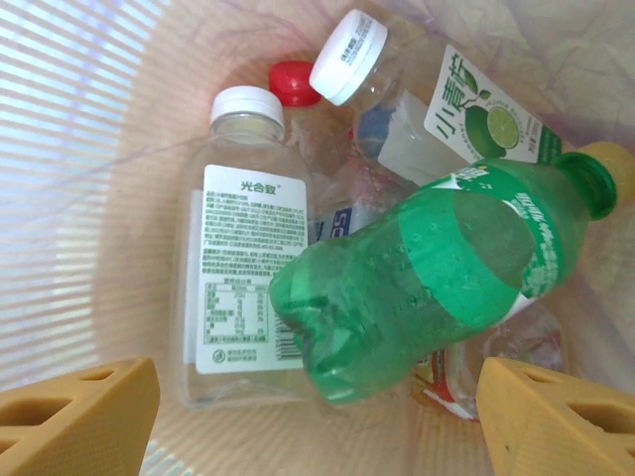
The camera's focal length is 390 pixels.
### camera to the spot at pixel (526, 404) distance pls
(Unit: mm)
74 millimetres

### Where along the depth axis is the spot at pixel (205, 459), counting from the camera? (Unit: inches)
6.9 inches

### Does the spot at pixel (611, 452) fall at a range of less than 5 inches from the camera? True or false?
true

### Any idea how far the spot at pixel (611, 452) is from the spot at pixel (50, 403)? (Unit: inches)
3.7 inches

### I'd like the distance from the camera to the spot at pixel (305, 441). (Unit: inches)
7.9 inches

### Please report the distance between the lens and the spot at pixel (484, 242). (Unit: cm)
13.1 centimetres

